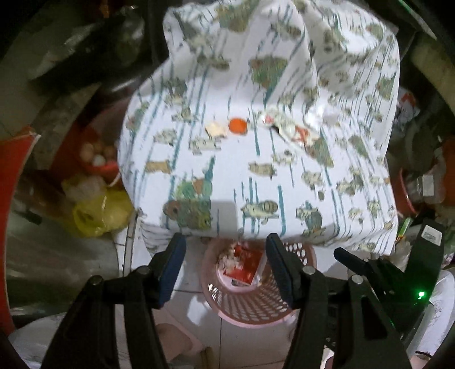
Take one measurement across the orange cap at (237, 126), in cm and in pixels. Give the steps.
Physical size ≈ 3.3 cm
Edges: (228, 126), (247, 126)
Apparent size = 247 - 228 = 19 px
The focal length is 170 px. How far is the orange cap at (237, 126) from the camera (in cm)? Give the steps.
Depth = focal length · physical size / apparent size = 170 · 3.3 / 19 = 29.5 cm
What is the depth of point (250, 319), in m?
0.288
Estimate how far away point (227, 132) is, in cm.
28.6
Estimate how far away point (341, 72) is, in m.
0.241
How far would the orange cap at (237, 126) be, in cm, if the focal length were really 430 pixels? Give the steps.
Depth = focal length · physical size / apparent size = 430 · 3.3 / 19 = 74.7 cm
